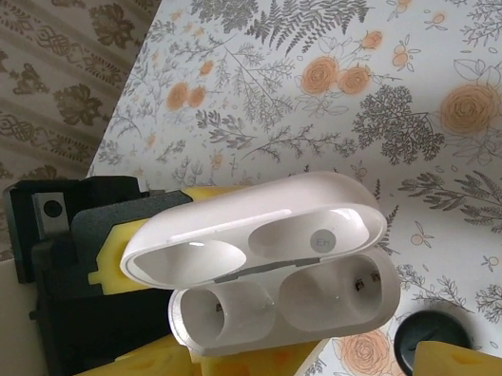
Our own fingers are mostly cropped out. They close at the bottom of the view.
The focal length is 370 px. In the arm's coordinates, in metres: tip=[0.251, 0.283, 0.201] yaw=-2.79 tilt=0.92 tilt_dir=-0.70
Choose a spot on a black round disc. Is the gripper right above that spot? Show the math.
Black round disc: pixel (425, 326)
Where the gripper would land: (308, 359)
Error right in the image ≈ -0.013 m (as if seen from straight overhead; perspective puts the point's pixel right of the landing spot)
Error up in the image ≈ 0.013 m
Image right, in the arm's axes = (cos(yaw), sin(yaw)) = (cos(-2.79), sin(-2.79)) = (-0.939, -0.344)
Image up, in the arm's axes = (-sin(yaw), cos(yaw)) = (0.344, -0.939)
Move = error right × image right + error up × image up = -0.013 × (-0.939, -0.344) + 0.013 × (0.344, -0.939) = (0.017, -0.008) m
New position = tip + move = (0.251, 0.283) + (0.017, -0.008) = (0.268, 0.275) m
Distance to move = √(0.017² + (-0.008)²) = 0.019 m
Lined up (within 0.02 m)? 0.019 < 0.02, so yes
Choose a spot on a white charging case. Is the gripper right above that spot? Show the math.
White charging case: pixel (271, 264)
Where the gripper would land: (308, 359)
Error right in the image ≈ 0.003 m
Error up in the image ≈ 0.021 m
Image right, in the arm's axes = (cos(yaw), sin(yaw)) = (cos(-2.79), sin(-2.79)) = (-0.939, -0.344)
Image up, in the arm's axes = (-sin(yaw), cos(yaw)) = (0.344, -0.939)
Move = error right × image right + error up × image up = 0.003 × (-0.939, -0.344) + 0.021 × (0.344, -0.939) = (0.004, -0.021) m
New position = tip + move = (0.251, 0.283) + (0.004, -0.021) = (0.255, 0.262) m
Distance to move = √(0.004² + (-0.021)²) = 0.021 m
Lined up (within 0.02 m)? 0.021 ≥ 0.02, so no
